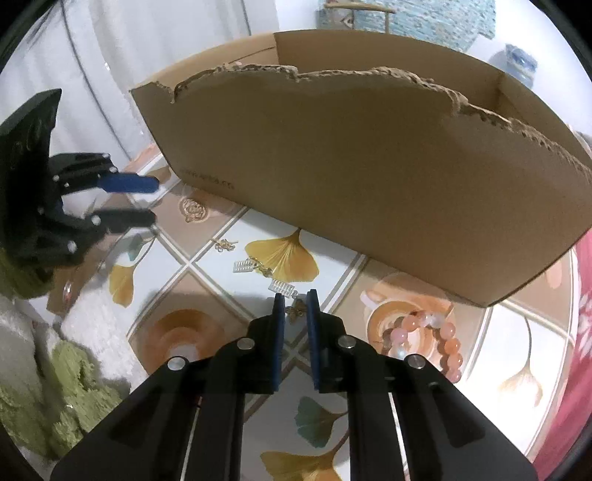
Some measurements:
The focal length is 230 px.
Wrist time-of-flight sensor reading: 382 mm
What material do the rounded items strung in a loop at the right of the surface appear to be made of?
They appear to be made of polished stone or glass.
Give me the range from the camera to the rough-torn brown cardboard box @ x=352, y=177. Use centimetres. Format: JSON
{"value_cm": 9.4}
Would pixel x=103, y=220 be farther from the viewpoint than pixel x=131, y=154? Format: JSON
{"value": false}
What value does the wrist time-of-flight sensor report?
382 mm
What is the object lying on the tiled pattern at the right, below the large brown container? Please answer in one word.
Bracelet
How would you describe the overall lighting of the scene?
Bright and fairly even
